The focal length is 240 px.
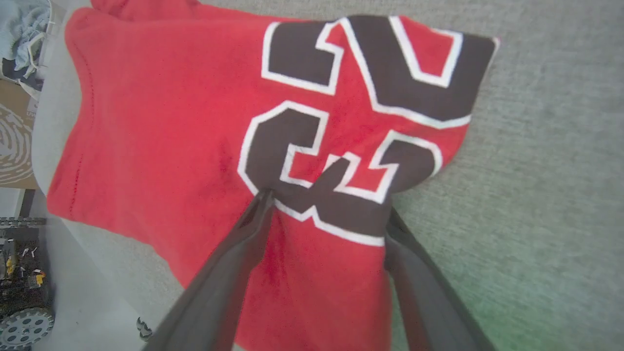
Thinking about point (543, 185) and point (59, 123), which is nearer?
point (543, 185)

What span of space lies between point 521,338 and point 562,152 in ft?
0.188

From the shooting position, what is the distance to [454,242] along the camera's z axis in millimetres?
81

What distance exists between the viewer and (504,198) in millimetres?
73

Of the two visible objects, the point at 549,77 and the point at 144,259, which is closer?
the point at 549,77

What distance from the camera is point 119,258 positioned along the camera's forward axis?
0.186m

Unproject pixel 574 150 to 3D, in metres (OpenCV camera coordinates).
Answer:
(0.075, -0.007, 0.065)

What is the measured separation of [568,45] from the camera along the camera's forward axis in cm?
6.7

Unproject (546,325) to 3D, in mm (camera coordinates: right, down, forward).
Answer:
(69, 45, 66)

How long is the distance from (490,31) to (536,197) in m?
0.056

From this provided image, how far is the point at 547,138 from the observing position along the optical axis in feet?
0.225

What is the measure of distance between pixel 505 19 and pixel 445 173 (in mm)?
54

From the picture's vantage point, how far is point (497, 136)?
0.244 feet

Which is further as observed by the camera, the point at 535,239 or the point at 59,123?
the point at 59,123

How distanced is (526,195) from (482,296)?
0.035 m

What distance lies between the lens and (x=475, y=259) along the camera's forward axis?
0.252 feet

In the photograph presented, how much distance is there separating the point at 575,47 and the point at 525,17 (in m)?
0.017

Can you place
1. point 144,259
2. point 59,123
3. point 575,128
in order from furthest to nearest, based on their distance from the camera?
point 59,123 → point 144,259 → point 575,128

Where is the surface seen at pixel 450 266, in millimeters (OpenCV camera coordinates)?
(47, 32, 81)

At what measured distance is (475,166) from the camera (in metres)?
0.077

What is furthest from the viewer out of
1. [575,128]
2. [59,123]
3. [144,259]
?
[59,123]

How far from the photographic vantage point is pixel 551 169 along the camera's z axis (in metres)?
0.068
